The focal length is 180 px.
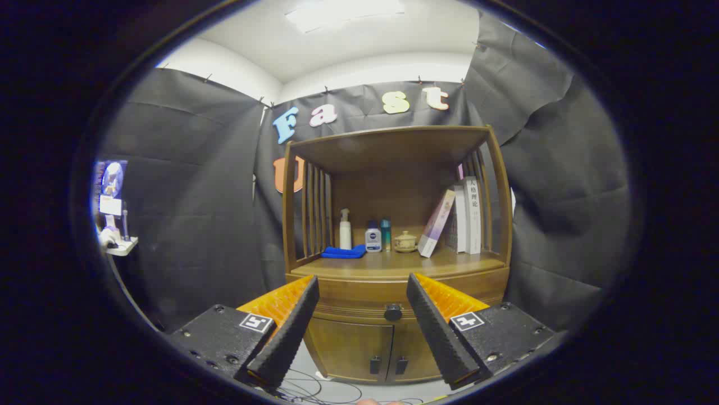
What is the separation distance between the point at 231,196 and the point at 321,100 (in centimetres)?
105.3

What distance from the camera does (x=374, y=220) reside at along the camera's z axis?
723 mm

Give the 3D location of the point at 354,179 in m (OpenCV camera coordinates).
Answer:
(-0.044, -0.125, 0.756)

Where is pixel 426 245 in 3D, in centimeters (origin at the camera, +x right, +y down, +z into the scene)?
(18.5, 13.8, 51.1)

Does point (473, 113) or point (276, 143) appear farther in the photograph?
point (276, 143)

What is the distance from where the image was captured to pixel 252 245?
100.6 cm

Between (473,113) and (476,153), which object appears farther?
(473,113)

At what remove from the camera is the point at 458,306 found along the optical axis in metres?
0.082

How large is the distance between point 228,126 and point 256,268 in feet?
3.689

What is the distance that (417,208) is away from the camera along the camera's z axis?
2.299 ft

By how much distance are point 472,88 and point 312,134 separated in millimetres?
1270

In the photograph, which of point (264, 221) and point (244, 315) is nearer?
point (244, 315)

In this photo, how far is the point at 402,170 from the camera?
0.722m

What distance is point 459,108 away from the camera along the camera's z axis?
0.979m

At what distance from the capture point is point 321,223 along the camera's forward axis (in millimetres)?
654

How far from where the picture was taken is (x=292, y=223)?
0.440 metres

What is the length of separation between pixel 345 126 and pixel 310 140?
0.812 metres
